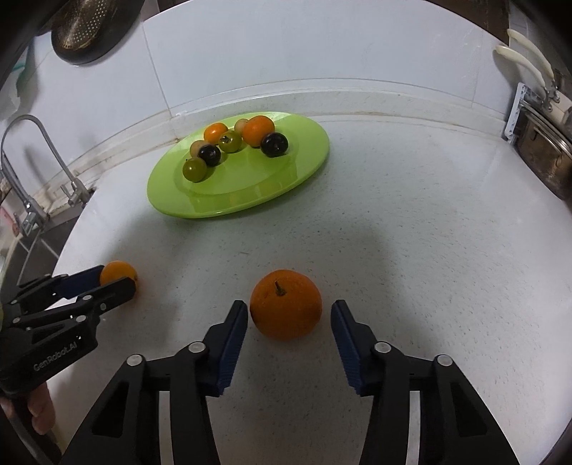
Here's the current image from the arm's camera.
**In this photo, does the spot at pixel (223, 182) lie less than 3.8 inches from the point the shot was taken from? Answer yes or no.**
No

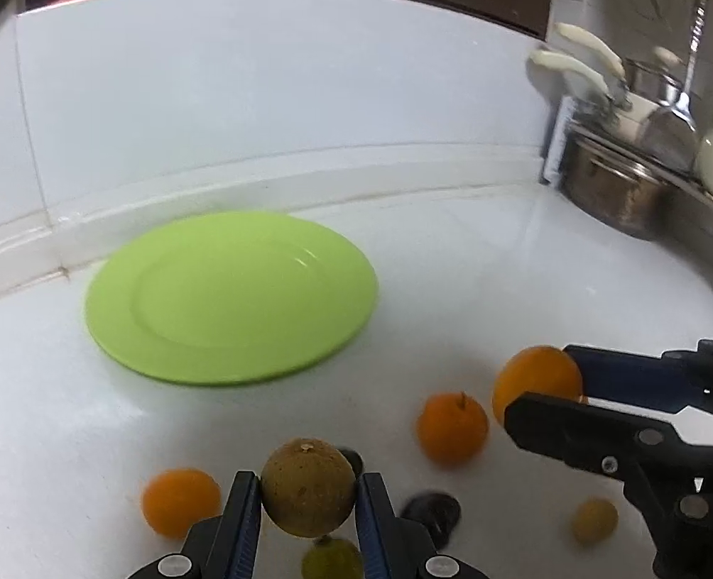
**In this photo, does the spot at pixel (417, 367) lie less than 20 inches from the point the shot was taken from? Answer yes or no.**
Yes

